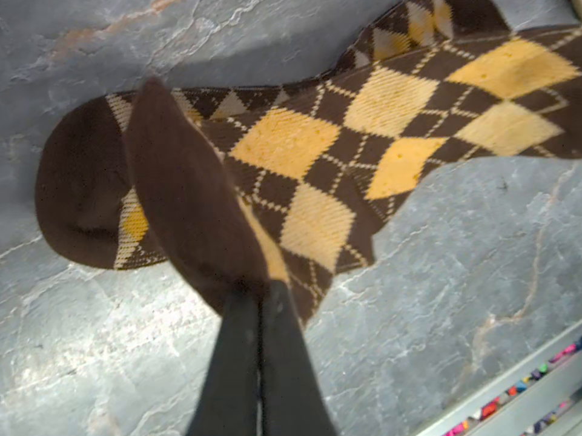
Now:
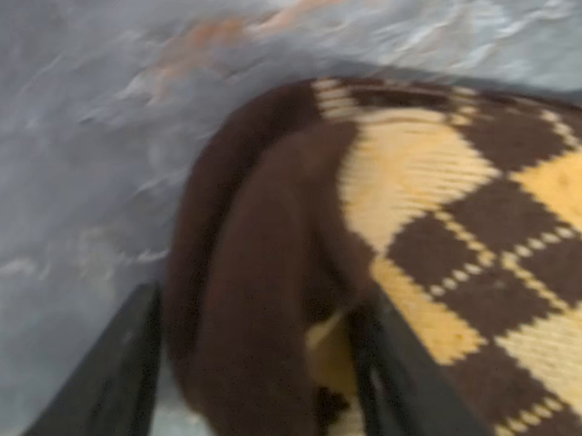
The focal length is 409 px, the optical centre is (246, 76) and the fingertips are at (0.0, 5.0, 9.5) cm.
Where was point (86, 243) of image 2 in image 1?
[13, 143]
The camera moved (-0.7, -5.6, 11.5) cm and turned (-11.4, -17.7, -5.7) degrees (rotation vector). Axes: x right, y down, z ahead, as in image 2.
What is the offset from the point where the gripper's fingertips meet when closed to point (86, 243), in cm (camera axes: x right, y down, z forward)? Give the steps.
Same point in image 1: (13, 143)
Lens distortion: small
Without the rotation = (13, 143) rotated by (11.4, 17.7, 5.7) degrees = (160, 43)
Shift in y = 43 - 243 = -200 px
Pixels from centre = 43 - 76 = -33 px
Depth = (focal length · move down - pixels from centre · move ahead) / shift = (409 · (-5.6) - (-33) · 11.5) / (-200) = (-2290.4 - (-379.5)) / (-200) = -1910.9 / (-200) = 9.6 cm
Right of the camera ≈ -3.8 cm
Down from the camera ≈ 3.7 cm
Offset = (right, down, depth) - fingertips = (-3.8, 3.7, 9.6) - (0.0, 5.0, 9.5) = (-3.8, -1.3, 0.1) cm
Is that point where the fingertips would close? maybe
